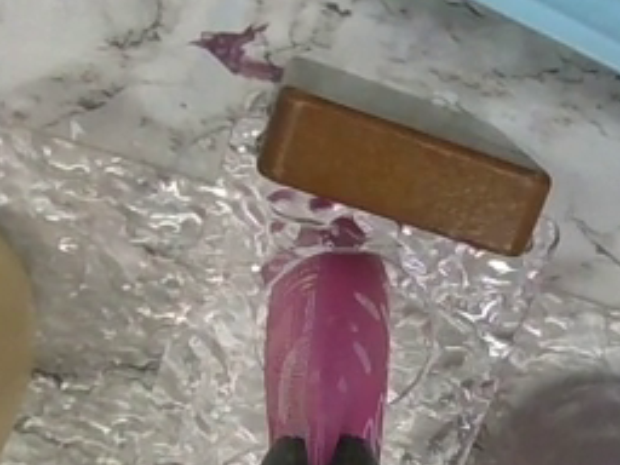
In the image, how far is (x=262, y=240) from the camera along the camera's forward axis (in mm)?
209

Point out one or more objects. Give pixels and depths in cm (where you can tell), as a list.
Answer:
- magenta toothpaste tube (325, 345): 15.8 cm
- clear glass tray (422, 299)

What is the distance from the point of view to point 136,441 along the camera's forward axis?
295mm

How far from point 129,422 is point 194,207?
2.83 inches

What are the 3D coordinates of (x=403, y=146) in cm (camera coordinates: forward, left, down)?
(19.3, -1.9, -1.7)

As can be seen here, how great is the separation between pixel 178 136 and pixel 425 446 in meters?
0.112

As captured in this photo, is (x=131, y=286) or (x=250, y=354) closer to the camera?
(x=250, y=354)

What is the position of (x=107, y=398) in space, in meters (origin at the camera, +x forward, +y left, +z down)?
(0.292, 0.062, 0.051)

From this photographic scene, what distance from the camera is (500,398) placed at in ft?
0.952

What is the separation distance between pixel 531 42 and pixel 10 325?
0.156 m

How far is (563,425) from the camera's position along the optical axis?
0.852ft

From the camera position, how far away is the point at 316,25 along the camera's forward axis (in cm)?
26.4

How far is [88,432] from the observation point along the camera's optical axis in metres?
0.295

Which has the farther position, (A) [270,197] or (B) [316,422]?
(A) [270,197]

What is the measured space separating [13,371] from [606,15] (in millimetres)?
179

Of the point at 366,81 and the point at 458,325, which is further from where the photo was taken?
the point at 366,81

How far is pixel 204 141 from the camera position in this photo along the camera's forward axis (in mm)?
272

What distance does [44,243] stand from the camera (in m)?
0.280
